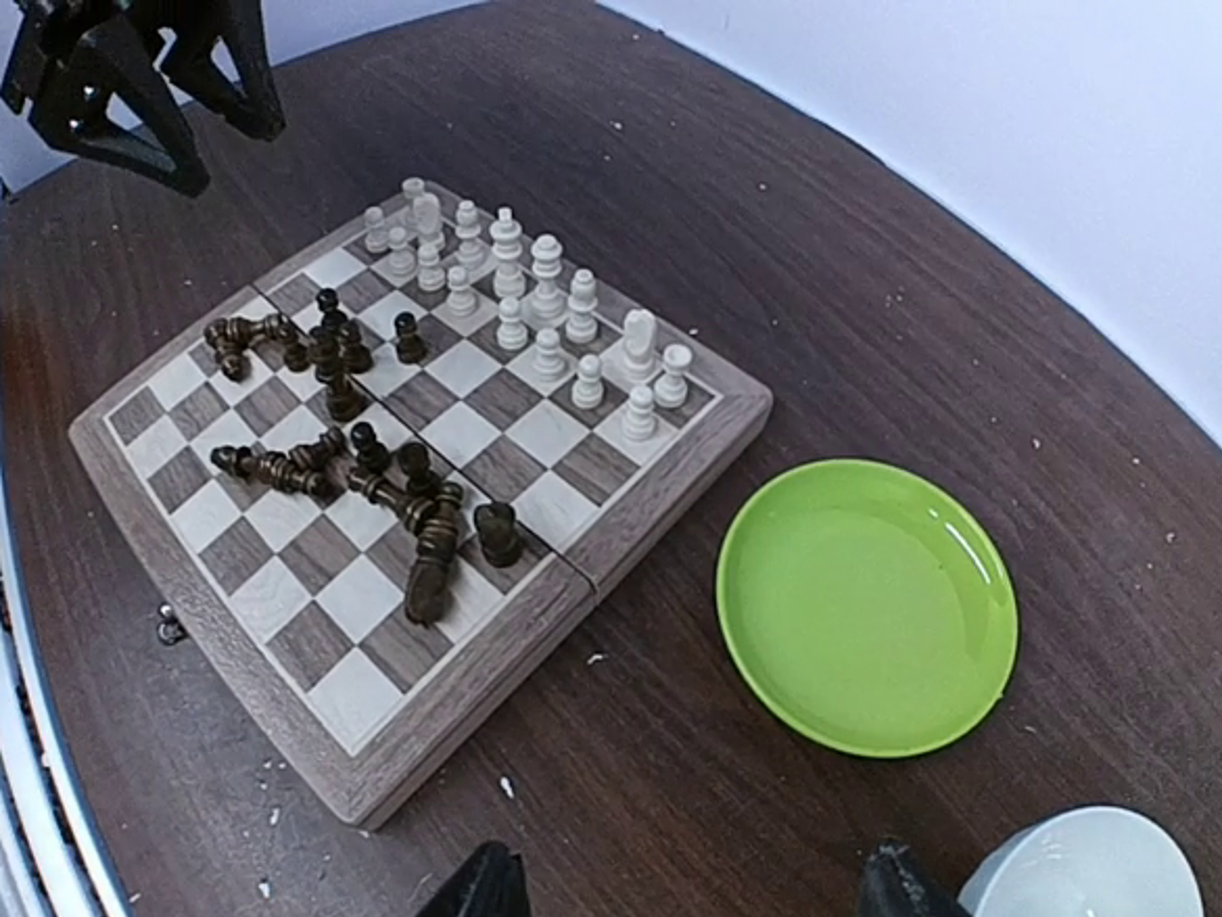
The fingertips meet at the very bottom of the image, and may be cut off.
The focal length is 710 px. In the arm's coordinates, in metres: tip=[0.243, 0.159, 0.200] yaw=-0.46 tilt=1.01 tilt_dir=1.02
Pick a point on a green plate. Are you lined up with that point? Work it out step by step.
Green plate: pixel (865, 600)
Spot straight below the gripper: (619, 900)
Error right in the image: about 0.113 m
Error up in the image: about 0.134 m
Image right, in the arm's axes = (cos(yaw), sin(yaw)) = (cos(-0.46), sin(-0.46)) = (0.896, -0.444)
Image up, in the arm's axes = (-sin(yaw), cos(yaw)) = (0.444, 0.896)
Move = error right * image right + error up * image up = 0.113 * (0.896, -0.444) + 0.134 * (0.444, 0.896) = (0.161, 0.070) m
Target = tip + move = (0.243, 0.159) + (0.161, 0.070) = (0.404, 0.229) m
Distance to move = sqrt(0.161^2 + 0.070^2) = 0.176 m
Lined up (within 0.02 m)? 0.176 >= 0.02, so no
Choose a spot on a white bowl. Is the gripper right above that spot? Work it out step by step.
White bowl: pixel (1089, 897)
Spot straight below the gripper: (619, 900)
Error right in the image: about 0.190 m
Error up in the image: about -0.019 m
Image right, in the arm's axes = (cos(yaw), sin(yaw)) = (cos(-0.46), sin(-0.46)) = (0.896, -0.444)
Image up, in the arm's axes = (-sin(yaw), cos(yaw)) = (0.444, 0.896)
Move = error right * image right + error up * image up = 0.190 * (0.896, -0.444) + (-0.019) * (0.444, 0.896) = (0.162, -0.101) m
Target = tip + move = (0.243, 0.159) + (0.162, -0.101) = (0.405, 0.058) m
Distance to move = sqrt(0.162^2 + (-0.101)^2) = 0.191 m
Lined up (within 0.02 m)? 0.191 >= 0.02, so no
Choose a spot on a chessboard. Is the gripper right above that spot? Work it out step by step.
Chessboard: pixel (285, 583)
Spot straight below the gripper: (619, 900)
Error right in the image: about -0.153 m
Error up in the image: about 0.116 m
Image right, in the arm's axes = (cos(yaw), sin(yaw)) = (cos(-0.46), sin(-0.46)) = (0.896, -0.444)
Image up, in the arm's axes = (-sin(yaw), cos(yaw)) = (0.444, 0.896)
Move = error right * image right + error up * image up = -0.153 * (0.896, -0.444) + 0.116 * (0.444, 0.896) = (-0.086, 0.172) m
Target = tip + move = (0.243, 0.159) + (-0.086, 0.172) = (0.157, 0.331) m
Distance to move = sqrt((-0.086)^2 + 0.172^2) = 0.192 m
Lined up (within 0.02 m)? 0.192 >= 0.02, so no
